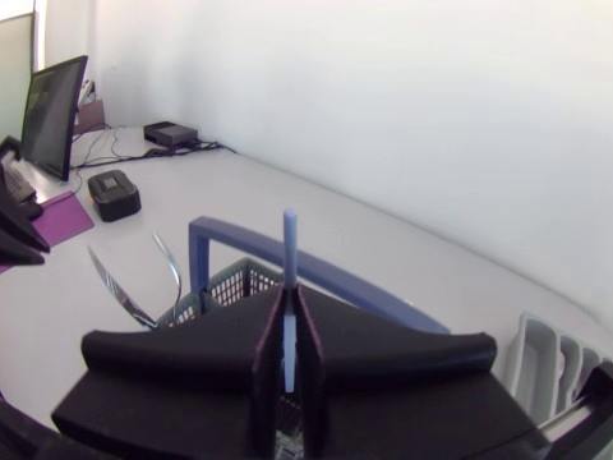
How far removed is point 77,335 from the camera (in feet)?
0.985

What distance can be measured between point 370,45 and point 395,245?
1.528 ft

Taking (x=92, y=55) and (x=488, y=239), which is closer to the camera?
(x=488, y=239)

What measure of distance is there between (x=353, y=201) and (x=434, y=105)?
32.2 cm

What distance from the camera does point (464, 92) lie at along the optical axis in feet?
1.645

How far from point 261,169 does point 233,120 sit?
0.753ft

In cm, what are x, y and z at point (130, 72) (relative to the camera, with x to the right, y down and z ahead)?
(-97.4, -87.1, 122.5)

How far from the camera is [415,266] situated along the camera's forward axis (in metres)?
0.548

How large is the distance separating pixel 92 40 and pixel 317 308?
8.760ft

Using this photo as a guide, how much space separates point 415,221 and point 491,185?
214mm

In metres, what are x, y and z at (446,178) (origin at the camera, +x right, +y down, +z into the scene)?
(0.322, -0.115, 0.605)

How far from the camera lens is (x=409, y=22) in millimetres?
493

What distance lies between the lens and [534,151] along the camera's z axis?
0.455 m

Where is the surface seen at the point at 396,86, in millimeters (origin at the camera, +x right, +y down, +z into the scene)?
(209, -325, 584)

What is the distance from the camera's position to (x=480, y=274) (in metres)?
0.546

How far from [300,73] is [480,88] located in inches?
18.32

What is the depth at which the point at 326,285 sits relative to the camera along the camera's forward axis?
17.5 cm

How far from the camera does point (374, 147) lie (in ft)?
2.233

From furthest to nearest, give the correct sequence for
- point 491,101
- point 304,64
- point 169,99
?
1. point 169,99
2. point 304,64
3. point 491,101

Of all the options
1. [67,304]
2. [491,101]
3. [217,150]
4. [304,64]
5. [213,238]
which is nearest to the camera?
[213,238]

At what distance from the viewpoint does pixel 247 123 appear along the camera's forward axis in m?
0.889

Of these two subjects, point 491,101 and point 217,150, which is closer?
point 491,101
